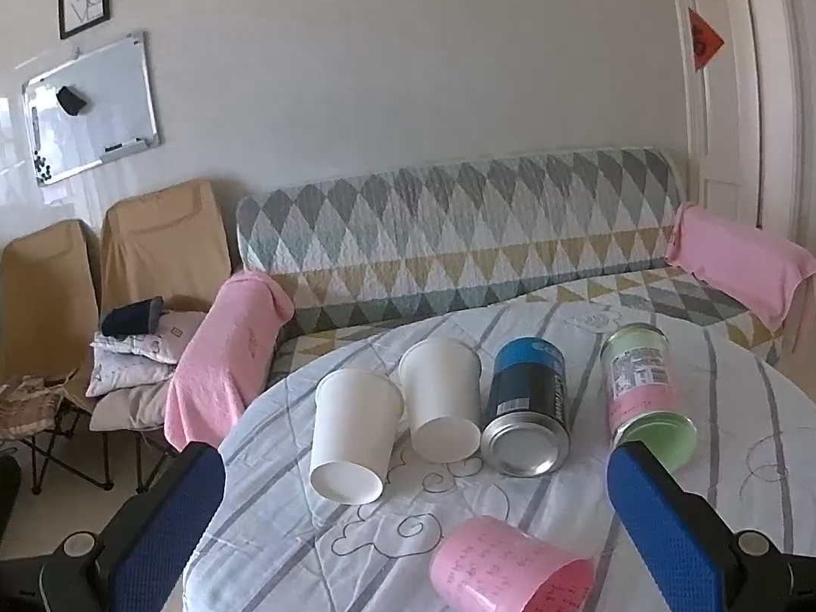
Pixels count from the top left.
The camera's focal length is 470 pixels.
Q: Which side of the green-and-pink can at (642,391) do I nudge, right or left, so it ends up farther from the middle of the image?
Options: right | left
A: left
Q: To nest the blue-black can at (525,439) onto the white paper cup at (357,408), which horizontal direction must the blue-black can at (525,439) move as the camera sees it: right or left?
Options: right | left
A: left
Q: Dragging the mouse pointer from the green-and-pink can at (642,391) to the pink cup at (517,588) in this image, which way would it move, right or left?
Options: right | left
A: left
Q: If I stand where the camera is, which way do I move my hand to go from the blue-black can at (525,439) to the white paper cup at (357,408), right or left?
Options: left | right
A: left
